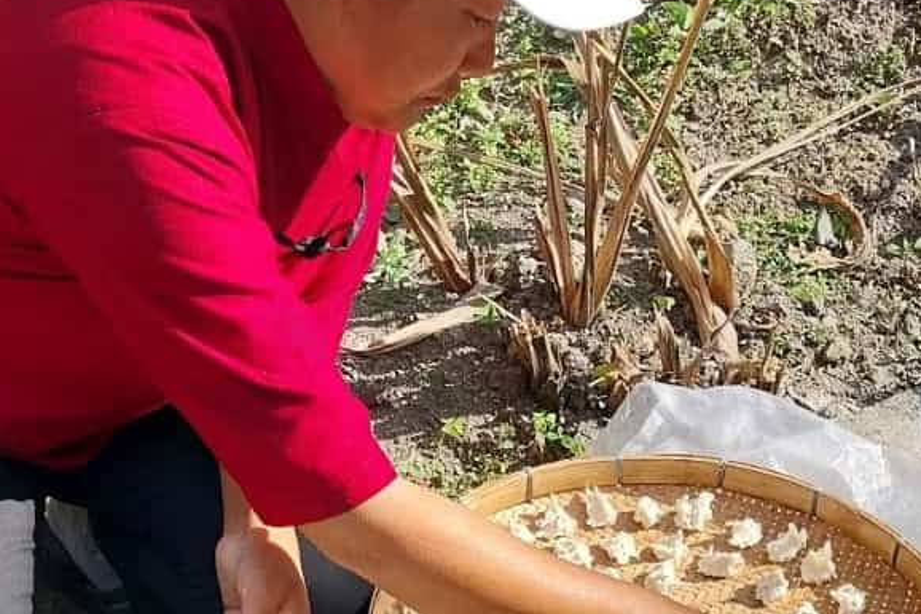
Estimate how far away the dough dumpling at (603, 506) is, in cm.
221.7
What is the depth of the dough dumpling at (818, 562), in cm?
210.2
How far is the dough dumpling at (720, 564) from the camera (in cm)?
213.7
